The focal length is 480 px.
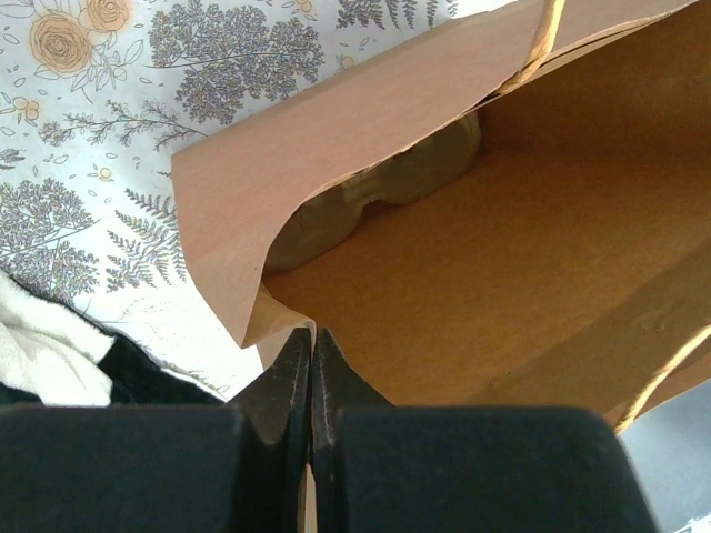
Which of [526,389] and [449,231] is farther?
[449,231]

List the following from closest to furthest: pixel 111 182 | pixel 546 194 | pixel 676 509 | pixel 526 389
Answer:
pixel 526 389 < pixel 546 194 < pixel 111 182 < pixel 676 509

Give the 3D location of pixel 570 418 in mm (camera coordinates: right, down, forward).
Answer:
(15, 11, 35)

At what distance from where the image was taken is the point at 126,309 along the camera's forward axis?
1.301 ft

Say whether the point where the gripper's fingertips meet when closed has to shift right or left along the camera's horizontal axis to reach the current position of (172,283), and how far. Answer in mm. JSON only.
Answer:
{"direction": "left", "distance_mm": 145}

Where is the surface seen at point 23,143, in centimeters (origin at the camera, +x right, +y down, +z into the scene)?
(-24.5, -9.1, 33.5)

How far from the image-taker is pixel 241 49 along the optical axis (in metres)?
0.36

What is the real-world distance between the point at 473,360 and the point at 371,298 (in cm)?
9.7

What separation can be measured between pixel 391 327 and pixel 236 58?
0.807 feet

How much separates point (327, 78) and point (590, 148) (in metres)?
0.20

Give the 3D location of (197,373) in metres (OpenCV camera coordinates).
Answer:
(-0.148, 0.100, 0.435)

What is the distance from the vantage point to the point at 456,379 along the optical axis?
8.28 inches

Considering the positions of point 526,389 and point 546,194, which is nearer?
point 526,389

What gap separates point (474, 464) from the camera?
3.2 cm

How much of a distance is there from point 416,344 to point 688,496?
0.76 m

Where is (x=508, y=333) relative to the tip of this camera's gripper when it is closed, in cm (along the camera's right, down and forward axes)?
(8.4, 1.1, 7.8)

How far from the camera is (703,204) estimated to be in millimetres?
244

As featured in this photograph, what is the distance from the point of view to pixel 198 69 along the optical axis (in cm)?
35.8

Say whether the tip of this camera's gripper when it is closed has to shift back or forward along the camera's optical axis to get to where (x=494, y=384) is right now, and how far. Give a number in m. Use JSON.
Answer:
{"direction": "forward", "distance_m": 0.053}

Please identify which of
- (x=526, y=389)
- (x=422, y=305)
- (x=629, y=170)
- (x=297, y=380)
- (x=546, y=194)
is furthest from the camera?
(x=546, y=194)

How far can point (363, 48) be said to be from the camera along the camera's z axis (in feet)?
1.29

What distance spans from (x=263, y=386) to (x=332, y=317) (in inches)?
8.06

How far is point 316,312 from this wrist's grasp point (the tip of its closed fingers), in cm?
16.4

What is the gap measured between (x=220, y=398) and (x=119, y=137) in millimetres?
245

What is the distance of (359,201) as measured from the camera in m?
0.40

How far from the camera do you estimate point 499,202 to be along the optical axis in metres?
0.34
